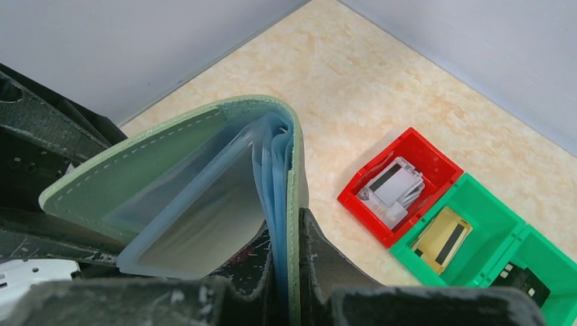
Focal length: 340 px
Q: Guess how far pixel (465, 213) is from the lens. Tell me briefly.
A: Seen from the camera, pixel (465, 213) lies at a depth of 586mm.
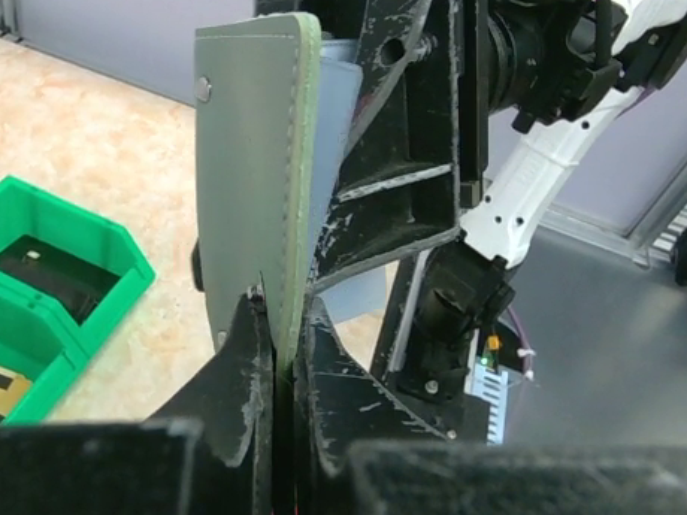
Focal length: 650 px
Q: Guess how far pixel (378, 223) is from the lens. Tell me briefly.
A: Seen from the camera, pixel (378, 223) lies at a depth of 208mm.
